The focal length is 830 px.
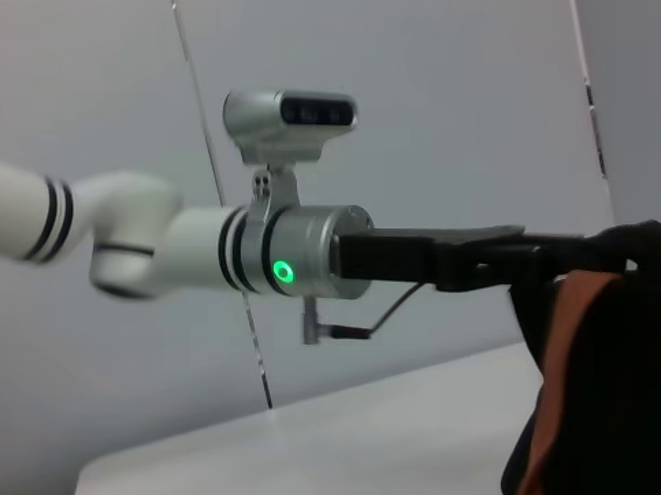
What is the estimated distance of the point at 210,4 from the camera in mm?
805

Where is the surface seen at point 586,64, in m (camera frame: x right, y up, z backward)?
(0.276, 0.197, -0.902)

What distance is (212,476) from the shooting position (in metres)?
0.729

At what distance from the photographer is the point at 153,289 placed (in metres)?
0.607

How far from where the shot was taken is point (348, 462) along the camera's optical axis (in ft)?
2.320

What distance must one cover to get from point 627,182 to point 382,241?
485mm

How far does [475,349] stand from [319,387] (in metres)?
0.178

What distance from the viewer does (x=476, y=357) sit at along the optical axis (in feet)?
2.916

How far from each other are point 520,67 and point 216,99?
0.326 metres

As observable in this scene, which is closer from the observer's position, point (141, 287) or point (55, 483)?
point (141, 287)

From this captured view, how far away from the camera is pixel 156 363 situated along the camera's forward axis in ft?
2.771

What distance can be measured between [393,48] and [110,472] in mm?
502

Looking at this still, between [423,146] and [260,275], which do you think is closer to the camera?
[260,275]

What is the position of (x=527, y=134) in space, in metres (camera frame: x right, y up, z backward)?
(0.212, 0.122, -0.900)

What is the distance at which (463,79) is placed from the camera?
2.872 ft

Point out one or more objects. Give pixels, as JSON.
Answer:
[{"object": "bag", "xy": [639, 406]}]

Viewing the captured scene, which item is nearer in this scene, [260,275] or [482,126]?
[260,275]

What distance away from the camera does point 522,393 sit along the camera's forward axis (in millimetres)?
779
